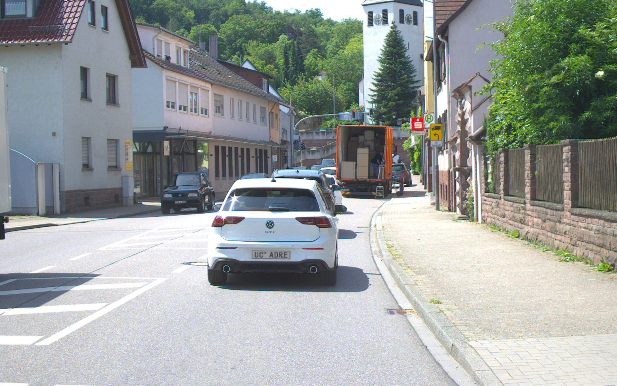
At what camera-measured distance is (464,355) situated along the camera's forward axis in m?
8.92

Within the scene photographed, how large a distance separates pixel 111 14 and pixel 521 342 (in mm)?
41239

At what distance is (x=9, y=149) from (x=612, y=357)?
1054 cm

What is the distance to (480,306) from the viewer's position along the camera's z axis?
11.9 metres

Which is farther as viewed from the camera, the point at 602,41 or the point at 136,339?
the point at 602,41

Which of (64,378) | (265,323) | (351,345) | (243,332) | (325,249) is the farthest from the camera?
(325,249)

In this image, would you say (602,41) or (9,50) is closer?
(602,41)

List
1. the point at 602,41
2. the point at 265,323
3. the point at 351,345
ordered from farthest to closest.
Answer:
the point at 602,41
the point at 265,323
the point at 351,345

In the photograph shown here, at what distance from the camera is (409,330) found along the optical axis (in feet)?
35.4

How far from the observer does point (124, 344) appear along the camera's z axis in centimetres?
979

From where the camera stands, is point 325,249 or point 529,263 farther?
point 529,263

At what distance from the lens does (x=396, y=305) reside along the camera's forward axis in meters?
12.9

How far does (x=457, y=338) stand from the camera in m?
9.65

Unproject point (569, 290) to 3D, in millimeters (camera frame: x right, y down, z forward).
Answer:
(3117, 1200, 13058)

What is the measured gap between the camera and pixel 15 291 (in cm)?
1392

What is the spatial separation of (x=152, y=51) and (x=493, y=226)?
95.6 ft

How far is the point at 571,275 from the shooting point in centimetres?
1470

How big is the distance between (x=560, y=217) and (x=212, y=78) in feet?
155

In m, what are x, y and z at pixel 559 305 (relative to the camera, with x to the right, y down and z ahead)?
(2.72, 1.24, 11.84)

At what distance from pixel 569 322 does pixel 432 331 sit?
4.38ft

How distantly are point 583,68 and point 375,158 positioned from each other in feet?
127

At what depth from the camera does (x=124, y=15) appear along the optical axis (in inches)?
1981

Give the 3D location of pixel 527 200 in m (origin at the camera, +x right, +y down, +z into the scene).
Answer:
(4.43, 0.23, 22.04)
